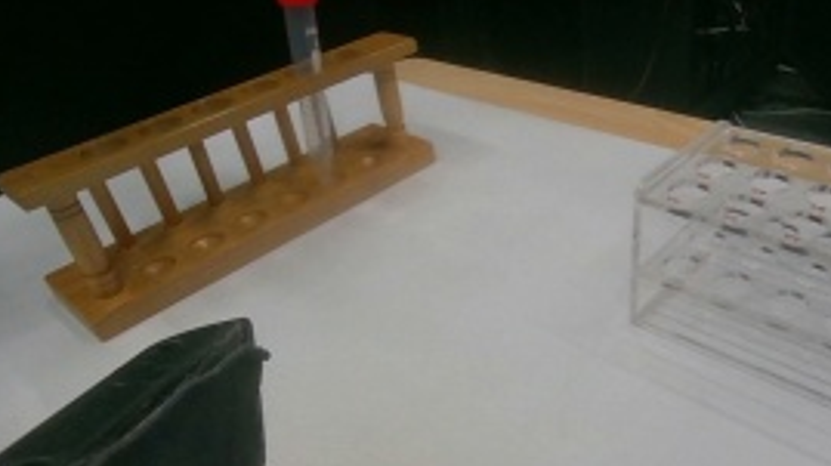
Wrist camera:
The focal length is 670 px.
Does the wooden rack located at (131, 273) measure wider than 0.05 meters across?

Yes

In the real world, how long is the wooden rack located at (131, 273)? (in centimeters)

21.6 centimeters

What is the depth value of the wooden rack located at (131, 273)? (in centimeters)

36.6 centimeters

